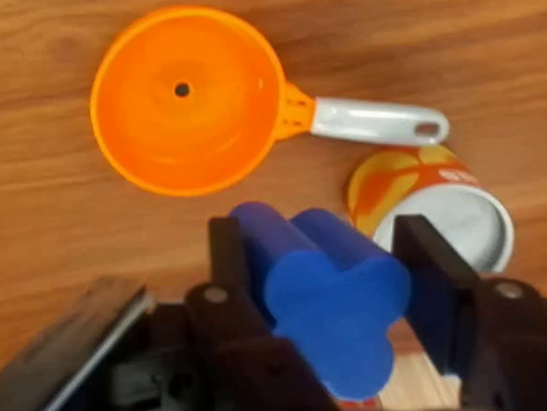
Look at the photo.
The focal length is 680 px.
### Identify the one closer to the camera: the point at column 467, row 332 or the point at column 415, row 192.
The point at column 467, row 332, it seems.

### What's the camera's distance to the point at column 456, row 342, in inches?
Somewhere near 5.5 inches.

### closest to cam between the point at column 184, row 369 and the point at column 195, row 173?
the point at column 184, row 369

### Tell me if the point at column 450, row 125 is farther away than the point at column 105, row 70.
Yes.

